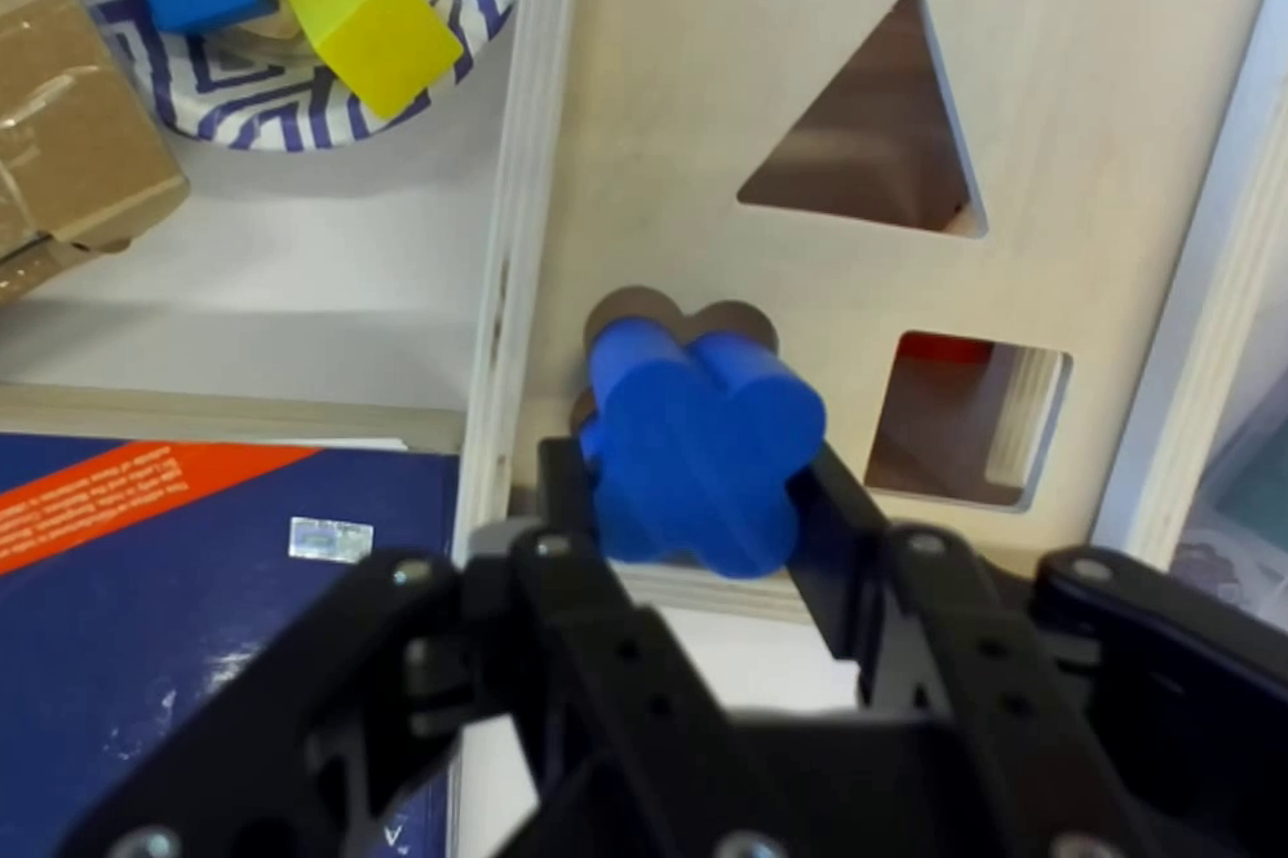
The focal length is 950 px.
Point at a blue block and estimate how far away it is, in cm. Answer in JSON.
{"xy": [700, 451], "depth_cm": 15.2}
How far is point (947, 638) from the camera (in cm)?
9.8
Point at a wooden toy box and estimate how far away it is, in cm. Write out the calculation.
Location: (862, 279)
Edges: (500, 197), (1265, 256)
Size in pixels = √((1265 − 500)² + (256 − 197)²) = 767 px
True size ≈ 14.0 cm
Distance from the camera = focal length × true size ÷ size in pixels = 950 × 14.0 ÷ 767 = 17.3 cm
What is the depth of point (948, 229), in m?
0.183
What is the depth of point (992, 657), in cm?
9.6
